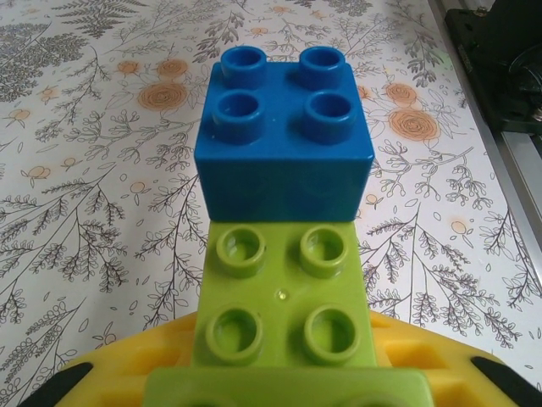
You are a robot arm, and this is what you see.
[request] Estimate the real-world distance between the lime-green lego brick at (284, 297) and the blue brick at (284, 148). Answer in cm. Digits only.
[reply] 2.9
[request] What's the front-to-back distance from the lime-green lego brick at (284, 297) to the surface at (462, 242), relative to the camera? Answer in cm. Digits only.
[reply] 13.0
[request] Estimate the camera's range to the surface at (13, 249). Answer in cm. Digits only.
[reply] 18.0
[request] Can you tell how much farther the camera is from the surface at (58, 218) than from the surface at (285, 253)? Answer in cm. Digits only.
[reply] 12.3
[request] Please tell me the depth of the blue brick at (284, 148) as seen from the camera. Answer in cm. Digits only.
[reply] 6.0
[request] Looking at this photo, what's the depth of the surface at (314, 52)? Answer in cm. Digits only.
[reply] 7.3
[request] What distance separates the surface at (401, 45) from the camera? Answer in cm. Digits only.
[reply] 33.4
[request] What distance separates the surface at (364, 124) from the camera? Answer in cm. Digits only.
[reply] 6.5
